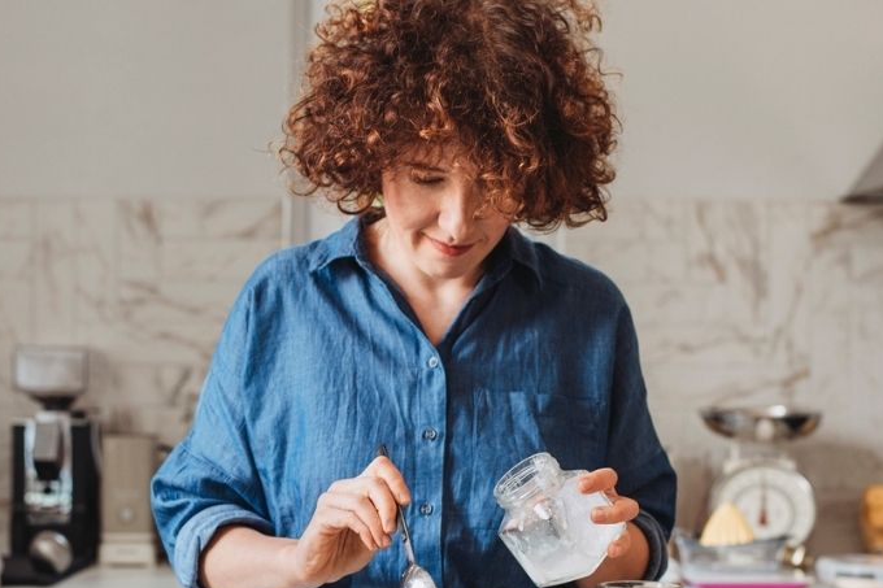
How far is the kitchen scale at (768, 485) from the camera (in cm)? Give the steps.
Endpoints: (760, 406), (760, 539)
Real size ≈ 26.8 cm
Size in the image = 539 − 406 = 133 px
Focal length ≈ 1580 px
Depth = focal length × real size ÷ size in the image = 1580 × 26.8 ÷ 133 = 318.4 cm
